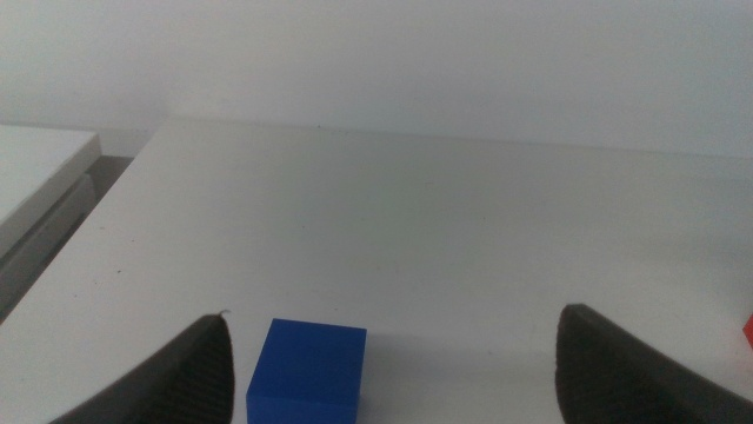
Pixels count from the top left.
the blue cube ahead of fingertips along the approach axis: 11.2 cm
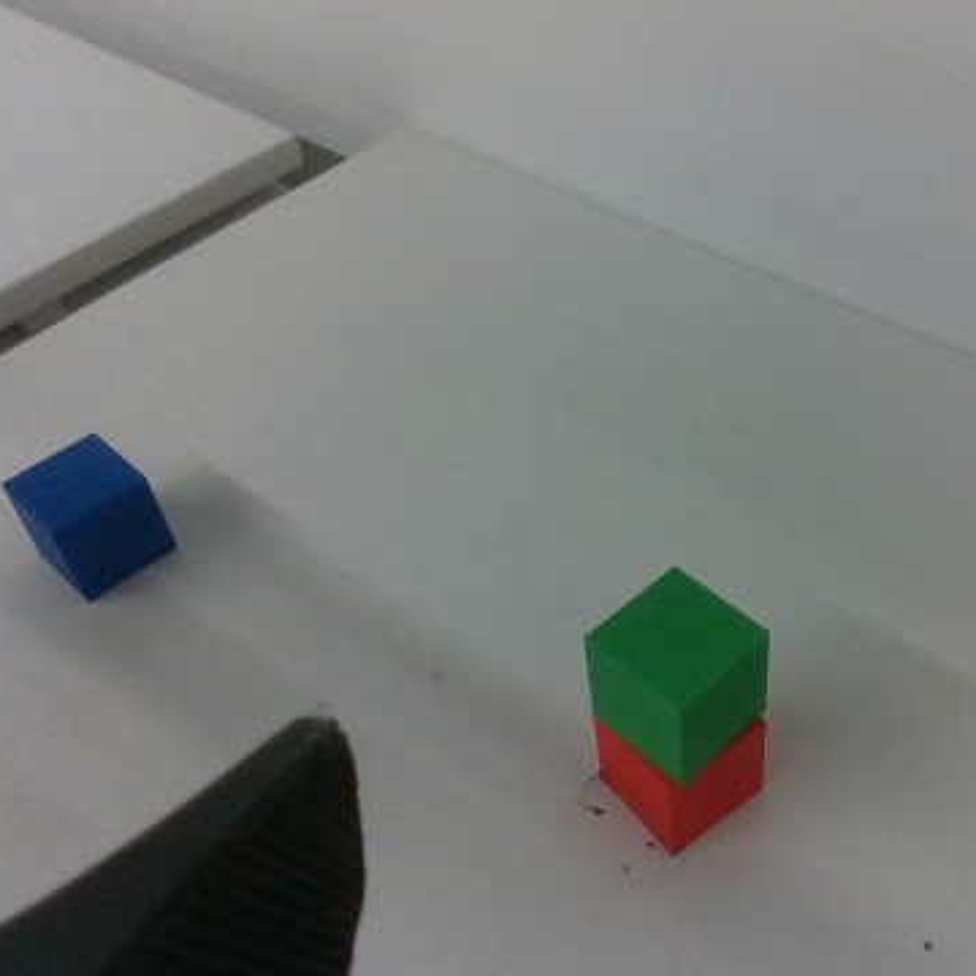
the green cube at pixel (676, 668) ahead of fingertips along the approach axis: 29.2 cm
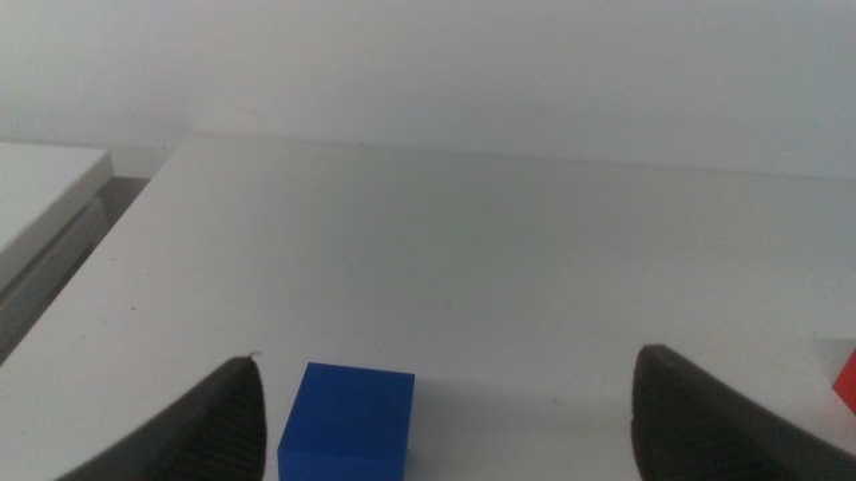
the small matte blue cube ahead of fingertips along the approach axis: 11.1 cm
